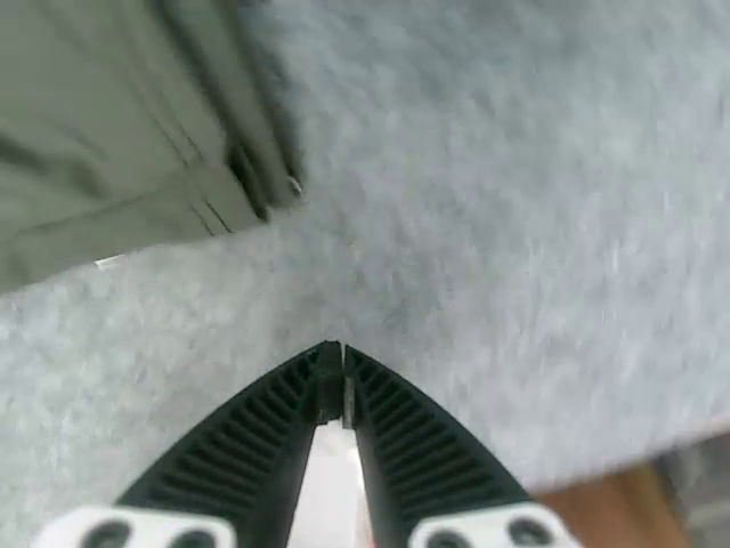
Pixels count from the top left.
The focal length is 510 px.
- sensor-to-spot at pixel (570, 184) distance: 183 mm
- depth reading for the olive shirt near (104, 127): 178 mm
- deeper of the spot at pixel (140, 339) and the spot at pixel (462, 128): The spot at pixel (140, 339)
- camera-to-spot at pixel (707, 364) distance: 215 mm
